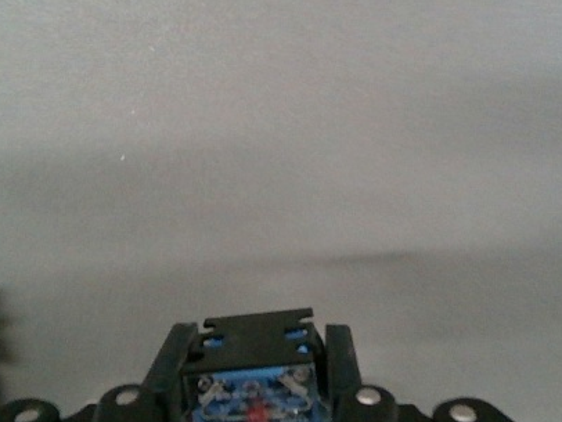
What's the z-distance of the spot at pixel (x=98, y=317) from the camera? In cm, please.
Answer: 25.9 centimetres
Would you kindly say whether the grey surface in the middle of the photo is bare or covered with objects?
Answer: The grey surface is bare there, apart from a few tiny specks.
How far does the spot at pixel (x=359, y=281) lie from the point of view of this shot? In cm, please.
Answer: 24.1 centimetres
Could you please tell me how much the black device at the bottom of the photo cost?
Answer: Sorry, the photo can't tell me.
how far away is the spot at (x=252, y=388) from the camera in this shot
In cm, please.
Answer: 13.3 centimetres
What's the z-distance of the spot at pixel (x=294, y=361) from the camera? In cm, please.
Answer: 13.4 centimetres
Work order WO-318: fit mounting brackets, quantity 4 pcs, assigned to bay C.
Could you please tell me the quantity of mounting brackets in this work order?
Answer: 4 pcs
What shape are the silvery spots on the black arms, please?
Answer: They look round or oval.
